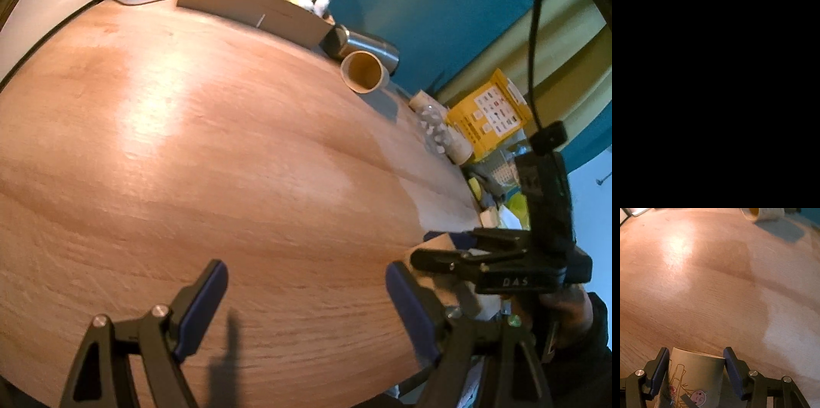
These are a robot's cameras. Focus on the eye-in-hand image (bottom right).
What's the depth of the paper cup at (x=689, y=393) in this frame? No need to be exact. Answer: Approximately 3 inches
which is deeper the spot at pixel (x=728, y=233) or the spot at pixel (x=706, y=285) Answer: The spot at pixel (x=728, y=233)
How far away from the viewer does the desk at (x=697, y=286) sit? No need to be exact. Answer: Approximately 7 inches
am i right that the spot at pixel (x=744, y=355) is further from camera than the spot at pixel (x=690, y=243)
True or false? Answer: False
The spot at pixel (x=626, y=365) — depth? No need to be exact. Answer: Approximately 5 inches
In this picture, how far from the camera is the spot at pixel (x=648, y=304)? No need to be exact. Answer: Approximately 6 inches
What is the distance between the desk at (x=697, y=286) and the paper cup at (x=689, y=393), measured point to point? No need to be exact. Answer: Approximately 5 inches
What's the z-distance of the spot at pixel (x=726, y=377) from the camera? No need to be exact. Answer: Approximately 5 inches
